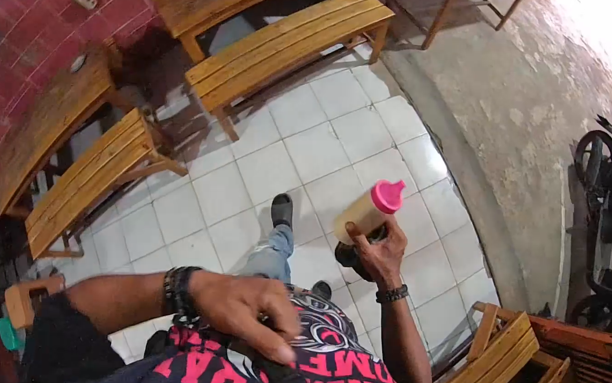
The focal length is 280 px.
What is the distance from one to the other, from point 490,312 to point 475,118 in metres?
1.216

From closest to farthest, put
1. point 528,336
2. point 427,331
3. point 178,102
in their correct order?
1. point 528,336
2. point 427,331
3. point 178,102

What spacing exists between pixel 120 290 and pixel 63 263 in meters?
1.995

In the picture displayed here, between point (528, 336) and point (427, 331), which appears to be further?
point (427, 331)

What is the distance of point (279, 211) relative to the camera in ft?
4.762

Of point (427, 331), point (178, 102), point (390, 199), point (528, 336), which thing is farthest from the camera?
point (178, 102)

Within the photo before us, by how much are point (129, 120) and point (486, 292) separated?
2.165 metres

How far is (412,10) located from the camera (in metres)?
1.628

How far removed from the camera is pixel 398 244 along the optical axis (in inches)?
19.29

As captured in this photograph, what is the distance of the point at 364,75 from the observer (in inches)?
65.78

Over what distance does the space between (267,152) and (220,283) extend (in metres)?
1.369

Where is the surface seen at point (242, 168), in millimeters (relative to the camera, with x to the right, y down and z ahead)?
(-357, -128, 1557)

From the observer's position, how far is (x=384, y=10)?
49.11 inches

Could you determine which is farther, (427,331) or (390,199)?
(427,331)

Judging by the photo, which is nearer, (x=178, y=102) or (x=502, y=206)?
(x=502, y=206)

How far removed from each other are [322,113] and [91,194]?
4.578ft

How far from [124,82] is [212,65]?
791 mm

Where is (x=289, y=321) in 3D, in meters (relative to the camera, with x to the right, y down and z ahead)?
(-0.015, 0.127, 0.257)

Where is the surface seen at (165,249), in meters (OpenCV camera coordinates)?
(-0.852, 0.344, 1.533)

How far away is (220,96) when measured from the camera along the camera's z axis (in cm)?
122.5

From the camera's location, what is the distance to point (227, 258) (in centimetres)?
146.8

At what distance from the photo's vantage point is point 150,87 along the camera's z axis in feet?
5.225

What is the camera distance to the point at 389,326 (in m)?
0.455
